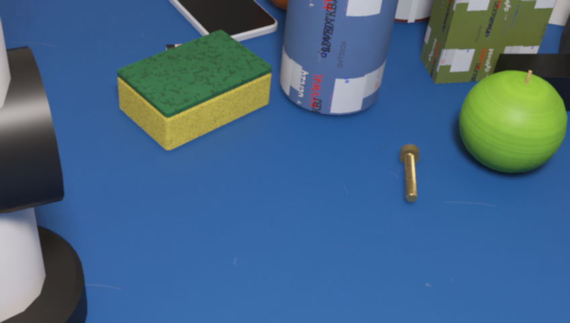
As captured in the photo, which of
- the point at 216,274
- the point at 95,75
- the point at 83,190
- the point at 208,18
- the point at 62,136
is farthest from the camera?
the point at 208,18

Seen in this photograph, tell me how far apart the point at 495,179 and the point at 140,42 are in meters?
0.327

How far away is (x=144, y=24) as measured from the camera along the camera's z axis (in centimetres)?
70.6

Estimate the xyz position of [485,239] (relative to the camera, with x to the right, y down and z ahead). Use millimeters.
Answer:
(141, 54, 541)

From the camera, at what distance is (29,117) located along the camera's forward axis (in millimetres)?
341

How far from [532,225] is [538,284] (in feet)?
0.185

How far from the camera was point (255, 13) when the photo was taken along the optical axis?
72.3 cm

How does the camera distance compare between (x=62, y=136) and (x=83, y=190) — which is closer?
(x=83, y=190)

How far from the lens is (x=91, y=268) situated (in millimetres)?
491

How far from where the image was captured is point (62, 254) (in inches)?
17.78

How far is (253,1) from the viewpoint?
0.738 m

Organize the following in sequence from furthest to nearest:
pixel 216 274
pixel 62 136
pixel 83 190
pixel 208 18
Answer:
pixel 208 18
pixel 62 136
pixel 83 190
pixel 216 274

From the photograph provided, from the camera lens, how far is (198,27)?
70.0 cm

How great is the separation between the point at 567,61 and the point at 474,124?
0.147 metres

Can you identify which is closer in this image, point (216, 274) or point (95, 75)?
point (216, 274)

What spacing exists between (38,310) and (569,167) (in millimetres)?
412

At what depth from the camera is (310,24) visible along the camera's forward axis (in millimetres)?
576

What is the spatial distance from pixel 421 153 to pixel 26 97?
34.4 centimetres

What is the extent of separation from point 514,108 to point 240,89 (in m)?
0.204

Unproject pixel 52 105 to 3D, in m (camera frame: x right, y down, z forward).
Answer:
(-0.183, -0.044, 0.608)

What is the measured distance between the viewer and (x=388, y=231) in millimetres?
539

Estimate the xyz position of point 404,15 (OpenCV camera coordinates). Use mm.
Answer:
(113, -139, 734)

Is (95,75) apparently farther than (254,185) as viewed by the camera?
Yes
